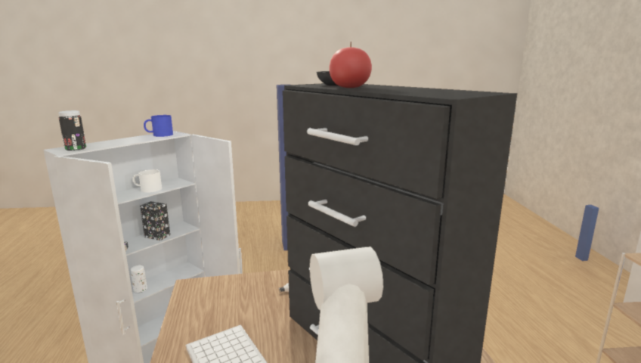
What's the depth of the spot at pixel <266, 311> in this frame? Roughly is fine. Roughly 40 inches.
Less than 20 inches from the camera: is that where the spot at pixel <299, 270> is? Yes or no? no
Looking at this photo, what's the depth of the spot at pixel <371, 336>? Roughly is fine. About 29 inches.
